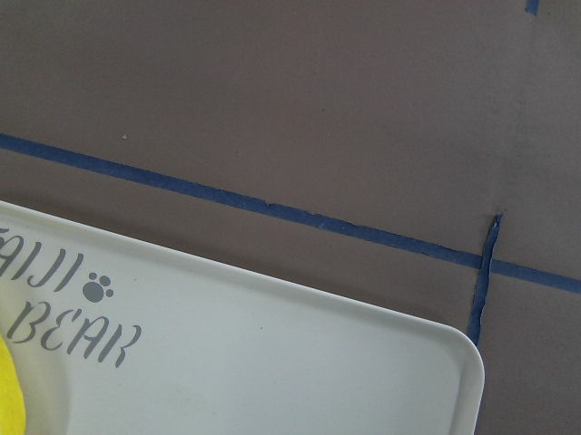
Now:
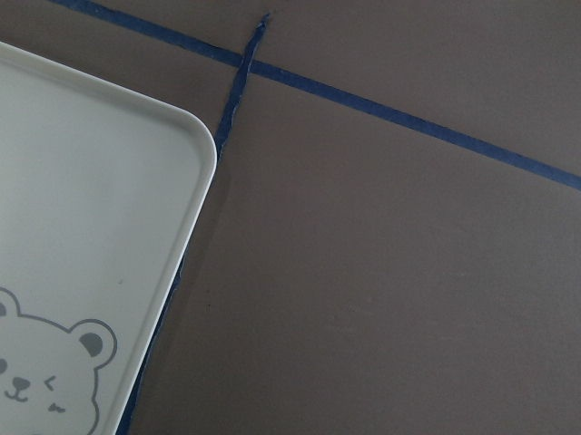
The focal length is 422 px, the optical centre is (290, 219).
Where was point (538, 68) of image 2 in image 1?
out of view
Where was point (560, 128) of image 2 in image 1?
out of view
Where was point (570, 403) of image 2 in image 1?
out of view
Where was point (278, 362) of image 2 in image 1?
out of view
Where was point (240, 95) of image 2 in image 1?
[484, 296]
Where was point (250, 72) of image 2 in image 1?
[491, 272]
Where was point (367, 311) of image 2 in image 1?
out of view
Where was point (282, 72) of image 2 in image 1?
[520, 268]
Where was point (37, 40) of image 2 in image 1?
[291, 263]
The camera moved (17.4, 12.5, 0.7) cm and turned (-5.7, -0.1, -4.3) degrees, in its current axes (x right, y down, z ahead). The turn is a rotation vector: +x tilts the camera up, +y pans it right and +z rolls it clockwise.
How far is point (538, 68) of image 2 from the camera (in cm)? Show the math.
Match in image 1: out of view, so can't triangulate
Estimated depth ~ 32.6 cm
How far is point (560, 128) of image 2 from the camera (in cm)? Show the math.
Match in image 1: out of view, so can't triangulate
Estimated depth ~ 32.8 cm
